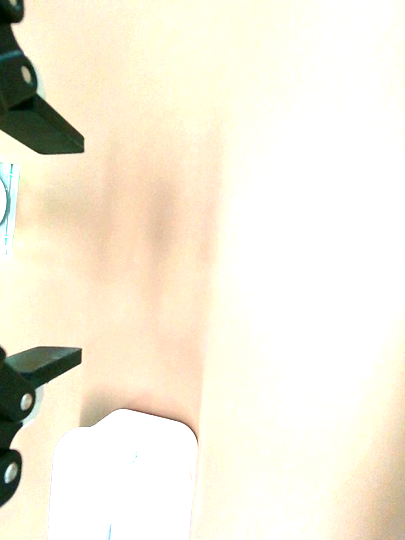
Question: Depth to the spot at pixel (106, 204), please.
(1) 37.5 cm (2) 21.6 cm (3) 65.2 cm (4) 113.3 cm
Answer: (3)

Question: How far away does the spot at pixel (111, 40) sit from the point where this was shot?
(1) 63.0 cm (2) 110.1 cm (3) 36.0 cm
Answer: (1)

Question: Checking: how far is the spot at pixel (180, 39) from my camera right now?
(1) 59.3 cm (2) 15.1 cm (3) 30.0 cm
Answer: (1)

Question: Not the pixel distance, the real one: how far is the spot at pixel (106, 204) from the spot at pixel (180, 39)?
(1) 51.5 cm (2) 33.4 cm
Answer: (2)

